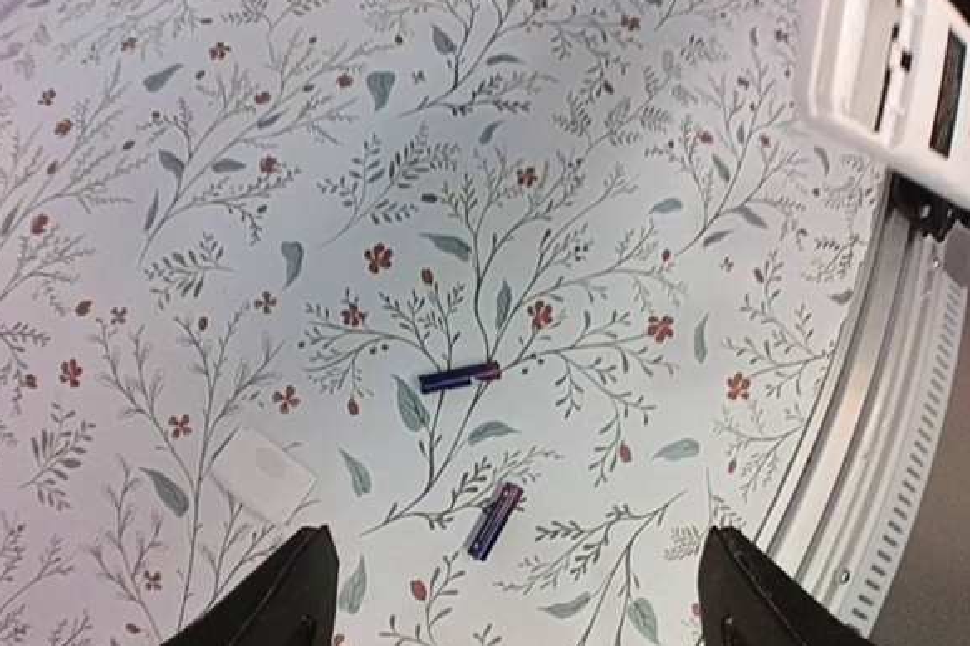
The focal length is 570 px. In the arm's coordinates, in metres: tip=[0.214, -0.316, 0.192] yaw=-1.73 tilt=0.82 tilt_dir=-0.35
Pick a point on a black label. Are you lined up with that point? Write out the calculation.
Black label: at (944, 123)
Going straight down, the gripper lands at: (442, 507)
Offset right in the picture ≈ 0.120 m
Offset up in the picture ≈ 0.101 m
Picture right, in the arm's axes = (cos(yaw), sin(yaw)) = (cos(-1.73), sin(-1.73)) = (-0.159, -0.987)
Picture up, in the arm's axes = (-sin(yaw), cos(yaw)) = (0.987, -0.159)
Move = offset right · picture right + offset up · picture up = 0.120 · (-0.159, -0.987) + 0.101 · (0.987, -0.159) = (0.081, -0.134) m
Target = tip + move = (0.214, -0.316) + (0.081, -0.134) = (0.295, -0.450) m
Distance to move = √(0.081² + (-0.134)²) = 0.157 m
Lined up (within 0.02 m)? 0.157 ≥ 0.02, so no
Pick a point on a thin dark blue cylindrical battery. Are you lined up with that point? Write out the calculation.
Thin dark blue cylindrical battery: at (497, 513)
Going straight down, the gripper lands at: (442, 507)
Offset right in the picture ≈ 0.028 m
Offset up in the picture ≈ -0.003 m
Picture right, in the arm's axes = (cos(yaw), sin(yaw)) = (cos(-1.73), sin(-1.73)) = (-0.159, -0.987)
Picture up, in the arm's axes = (-sin(yaw), cos(yaw)) = (0.987, -0.159)
Move = offset right · picture right + offset up · picture up = 0.028 · (-0.159, -0.987) + (-0.003) · (0.987, -0.159) = (-0.007, -0.027) m
Target = tip + move = (0.214, -0.316) + (-0.007, -0.027) = (0.207, -0.343) m
Distance to move = √((-0.007)² + (-0.027)²) = 0.028 m
Lined up (within 0.02 m)? 0.028 ≥ 0.02, so no
